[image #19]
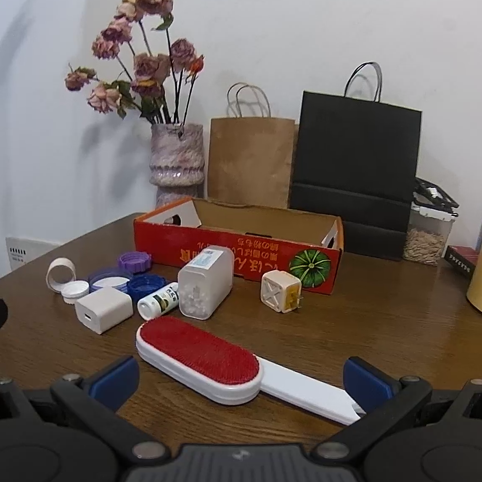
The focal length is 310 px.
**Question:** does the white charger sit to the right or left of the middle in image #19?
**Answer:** left

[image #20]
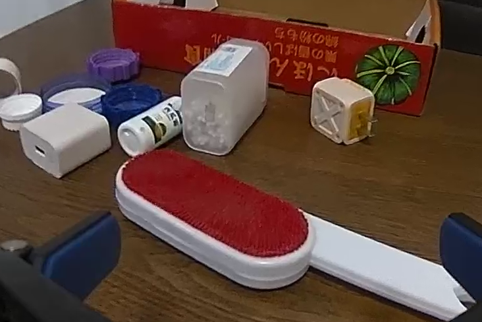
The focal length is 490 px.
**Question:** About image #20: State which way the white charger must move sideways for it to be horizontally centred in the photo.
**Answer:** right

